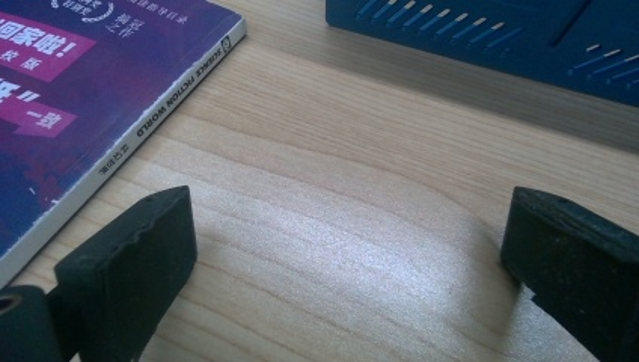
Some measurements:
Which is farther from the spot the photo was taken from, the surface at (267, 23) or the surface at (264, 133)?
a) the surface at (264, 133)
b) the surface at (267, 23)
b) the surface at (267, 23)
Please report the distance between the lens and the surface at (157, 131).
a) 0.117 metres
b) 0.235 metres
a) 0.117 metres
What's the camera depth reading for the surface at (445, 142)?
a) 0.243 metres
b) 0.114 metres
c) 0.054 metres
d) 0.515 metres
b) 0.114 metres
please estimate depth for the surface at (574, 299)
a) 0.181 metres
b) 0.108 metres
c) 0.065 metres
c) 0.065 metres
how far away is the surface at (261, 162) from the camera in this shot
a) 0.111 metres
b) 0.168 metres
a) 0.111 metres
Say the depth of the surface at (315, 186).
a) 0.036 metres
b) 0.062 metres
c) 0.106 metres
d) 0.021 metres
c) 0.106 metres
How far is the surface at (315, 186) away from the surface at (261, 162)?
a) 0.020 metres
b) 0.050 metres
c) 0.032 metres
a) 0.020 metres
